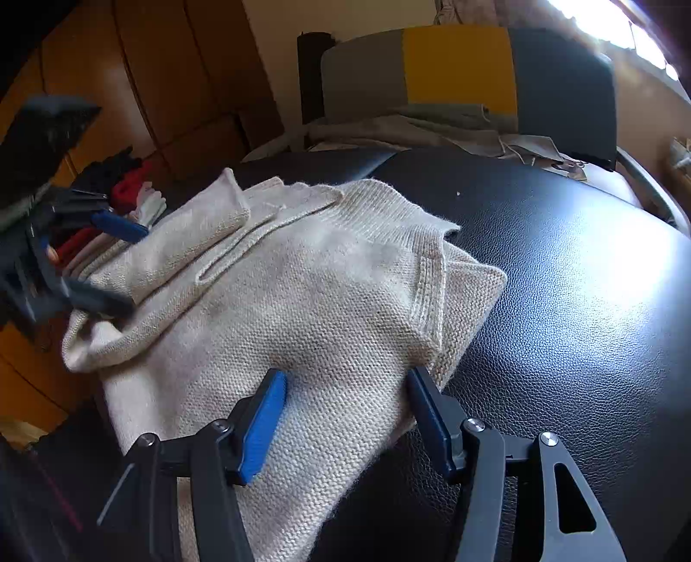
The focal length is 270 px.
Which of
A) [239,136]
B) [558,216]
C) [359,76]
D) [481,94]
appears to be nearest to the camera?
[558,216]

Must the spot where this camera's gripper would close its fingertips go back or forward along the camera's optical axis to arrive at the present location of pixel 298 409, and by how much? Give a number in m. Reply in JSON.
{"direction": "back", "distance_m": 0.024}

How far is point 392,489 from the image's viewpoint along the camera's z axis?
0.102 meters

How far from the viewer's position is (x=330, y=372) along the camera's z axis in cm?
11.4

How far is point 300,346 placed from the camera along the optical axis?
123mm

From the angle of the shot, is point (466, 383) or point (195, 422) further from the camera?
point (466, 383)

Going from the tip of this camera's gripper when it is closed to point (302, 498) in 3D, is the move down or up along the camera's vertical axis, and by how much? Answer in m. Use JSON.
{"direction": "down", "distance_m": 0.037}

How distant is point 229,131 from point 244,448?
147.8 cm

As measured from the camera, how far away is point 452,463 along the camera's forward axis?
0.061 meters

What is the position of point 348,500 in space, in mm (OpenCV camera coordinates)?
(2, 96, 102)

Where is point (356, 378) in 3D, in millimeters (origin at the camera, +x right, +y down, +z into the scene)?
(5, 33, 111)

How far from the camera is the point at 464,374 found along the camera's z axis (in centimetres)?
13.5

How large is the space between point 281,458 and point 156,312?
0.420 feet

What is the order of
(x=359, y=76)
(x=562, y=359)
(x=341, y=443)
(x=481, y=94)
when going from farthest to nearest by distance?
(x=359, y=76) > (x=481, y=94) > (x=562, y=359) > (x=341, y=443)

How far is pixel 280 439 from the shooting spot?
3.76 inches

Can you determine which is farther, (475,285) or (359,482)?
(475,285)

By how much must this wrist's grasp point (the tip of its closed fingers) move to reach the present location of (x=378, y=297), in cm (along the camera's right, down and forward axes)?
(1.6, -3.8, 0.5)

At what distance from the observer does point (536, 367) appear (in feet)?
0.402

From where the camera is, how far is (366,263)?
0.524 feet

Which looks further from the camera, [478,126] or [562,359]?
[478,126]

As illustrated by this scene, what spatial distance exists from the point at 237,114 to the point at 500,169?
1367 mm

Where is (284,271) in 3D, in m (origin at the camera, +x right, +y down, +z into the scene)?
(-0.037, -0.018, 0.162)

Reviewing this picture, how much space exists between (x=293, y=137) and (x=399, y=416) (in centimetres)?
102.9

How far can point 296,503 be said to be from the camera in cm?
7.7

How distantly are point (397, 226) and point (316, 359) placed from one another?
125 millimetres

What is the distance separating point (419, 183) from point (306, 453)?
0.314m

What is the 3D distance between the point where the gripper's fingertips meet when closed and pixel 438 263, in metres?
0.085
